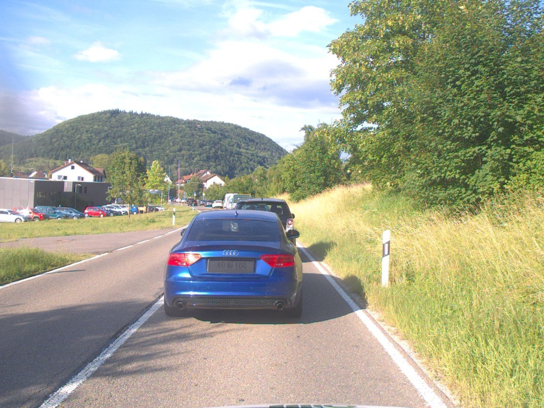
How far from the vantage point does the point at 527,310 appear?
242 inches

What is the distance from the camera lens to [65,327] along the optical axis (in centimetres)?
665

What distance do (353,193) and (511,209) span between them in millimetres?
32265

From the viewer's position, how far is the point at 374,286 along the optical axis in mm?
9489

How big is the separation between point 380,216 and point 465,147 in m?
5.28

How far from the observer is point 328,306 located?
8.18 meters

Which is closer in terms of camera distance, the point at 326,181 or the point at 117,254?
the point at 117,254

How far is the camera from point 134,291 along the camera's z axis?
933 cm

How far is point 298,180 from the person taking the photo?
6361 cm

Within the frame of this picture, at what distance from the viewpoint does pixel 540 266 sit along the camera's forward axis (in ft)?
27.0

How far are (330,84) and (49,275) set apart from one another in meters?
17.9

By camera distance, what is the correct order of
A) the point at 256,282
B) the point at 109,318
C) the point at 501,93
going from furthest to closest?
1. the point at 501,93
2. the point at 109,318
3. the point at 256,282

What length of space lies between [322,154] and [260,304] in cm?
5145

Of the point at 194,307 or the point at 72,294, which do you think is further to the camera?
the point at 72,294

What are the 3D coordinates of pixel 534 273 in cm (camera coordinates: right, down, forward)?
(358, 90, 741)

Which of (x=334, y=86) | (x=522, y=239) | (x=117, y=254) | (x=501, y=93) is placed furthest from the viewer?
(x=334, y=86)

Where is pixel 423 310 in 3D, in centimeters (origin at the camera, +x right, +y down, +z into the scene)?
(199, 133, 720)

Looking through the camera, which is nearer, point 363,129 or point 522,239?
point 522,239

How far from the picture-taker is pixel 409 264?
419 inches

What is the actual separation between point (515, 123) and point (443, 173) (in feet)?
8.41

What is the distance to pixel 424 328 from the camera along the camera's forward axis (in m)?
6.19

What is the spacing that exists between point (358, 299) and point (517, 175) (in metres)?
8.90

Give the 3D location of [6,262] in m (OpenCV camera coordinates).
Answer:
(-5.44, 1.15, 11.41)
